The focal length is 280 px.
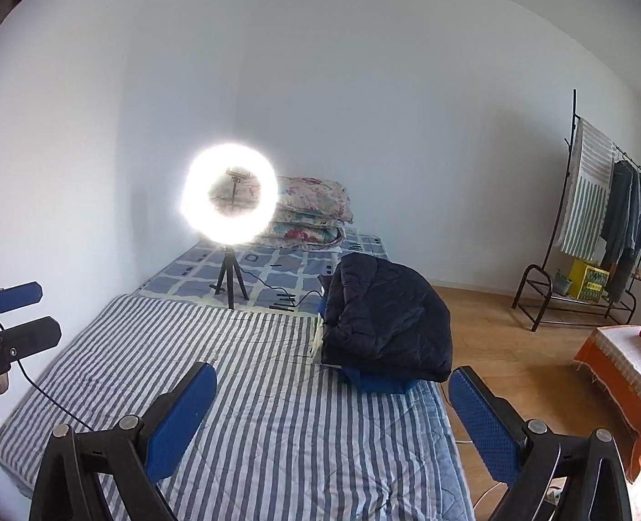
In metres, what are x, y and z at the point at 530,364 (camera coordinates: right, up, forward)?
(1.122, -0.530, 1.115)

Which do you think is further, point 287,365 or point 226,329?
point 226,329

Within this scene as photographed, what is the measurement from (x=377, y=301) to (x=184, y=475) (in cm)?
52.9

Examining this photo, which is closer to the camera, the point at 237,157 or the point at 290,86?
the point at 237,157

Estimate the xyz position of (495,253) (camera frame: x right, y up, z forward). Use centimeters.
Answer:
(129.3, 7.6, 180.4)

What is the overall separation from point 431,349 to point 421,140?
1495mm

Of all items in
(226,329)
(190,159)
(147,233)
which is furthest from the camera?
(190,159)

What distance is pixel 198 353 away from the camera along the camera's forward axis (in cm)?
64.1

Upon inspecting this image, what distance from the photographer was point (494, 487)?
0.547 m

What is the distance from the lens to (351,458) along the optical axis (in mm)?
405

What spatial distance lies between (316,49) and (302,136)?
61.7 centimetres

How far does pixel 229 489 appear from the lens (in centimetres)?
33.1

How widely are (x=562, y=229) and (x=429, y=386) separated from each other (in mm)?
1656

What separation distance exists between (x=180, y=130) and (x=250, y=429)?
1076mm

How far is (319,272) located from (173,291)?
61.7 centimetres

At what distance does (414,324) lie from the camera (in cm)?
57.9

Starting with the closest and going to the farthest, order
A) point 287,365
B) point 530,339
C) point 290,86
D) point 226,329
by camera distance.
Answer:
point 287,365, point 226,329, point 530,339, point 290,86

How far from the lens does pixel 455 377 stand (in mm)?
100

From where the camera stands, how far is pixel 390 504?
0.314 m

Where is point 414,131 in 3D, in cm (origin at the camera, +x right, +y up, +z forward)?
(58.4, 82.4, 158.3)

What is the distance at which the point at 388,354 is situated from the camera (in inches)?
20.19

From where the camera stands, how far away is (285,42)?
141.8 centimetres

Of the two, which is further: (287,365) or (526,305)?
(526,305)
